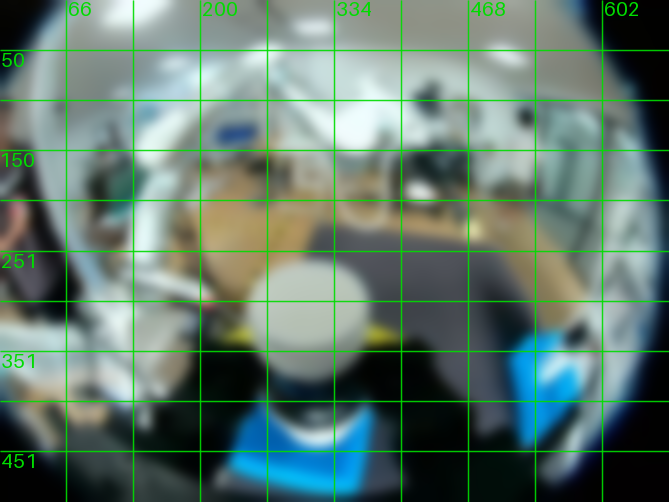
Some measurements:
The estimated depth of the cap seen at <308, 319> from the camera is 7.1cm.
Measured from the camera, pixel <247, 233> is 198.3cm away.
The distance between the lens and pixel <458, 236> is 206.0cm.
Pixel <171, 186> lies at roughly 42.2cm from the camera.
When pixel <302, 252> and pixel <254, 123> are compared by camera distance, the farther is pixel <254, 123>.
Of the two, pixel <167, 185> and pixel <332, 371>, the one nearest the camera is pixel <332, 371>.
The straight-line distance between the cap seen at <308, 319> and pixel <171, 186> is 52.1cm.
